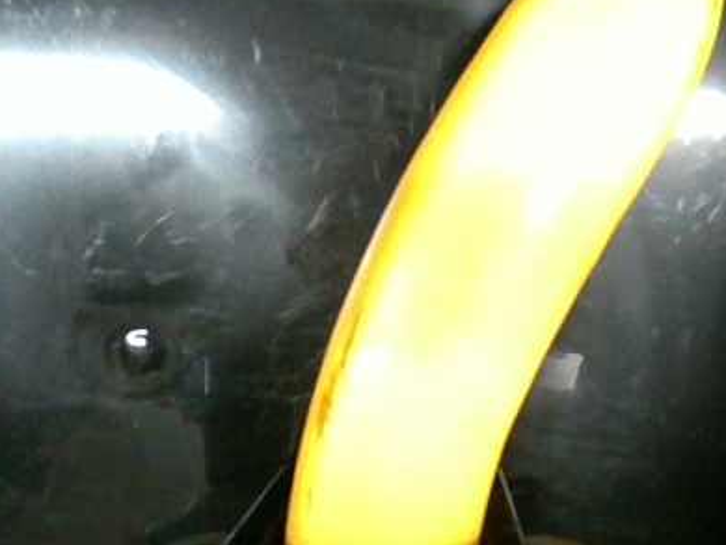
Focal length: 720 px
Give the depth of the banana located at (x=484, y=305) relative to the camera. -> About 0.115 meters
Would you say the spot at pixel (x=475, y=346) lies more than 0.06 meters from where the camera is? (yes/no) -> Yes
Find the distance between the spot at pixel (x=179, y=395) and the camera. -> About 0.159 meters
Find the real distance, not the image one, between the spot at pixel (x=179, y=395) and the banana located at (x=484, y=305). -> About 0.076 meters
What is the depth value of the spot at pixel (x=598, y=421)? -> About 0.151 meters
